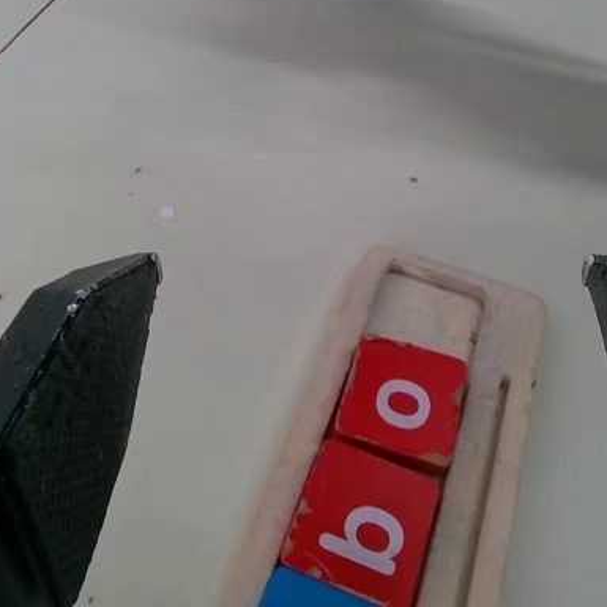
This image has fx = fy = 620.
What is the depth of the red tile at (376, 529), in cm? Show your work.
Physical span: about 3.2 cm
Edge pixels: (301, 499), (427, 550)
Apparent span = sqrt((427 - 301)^2 + (550 - 499)^2) = 136 px
Depth = focal length * physical span / apparent span = 620 * 3.2 / 136 = 14.6 cm
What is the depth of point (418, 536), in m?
0.15
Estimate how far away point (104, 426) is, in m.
0.08
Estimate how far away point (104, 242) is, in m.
0.20
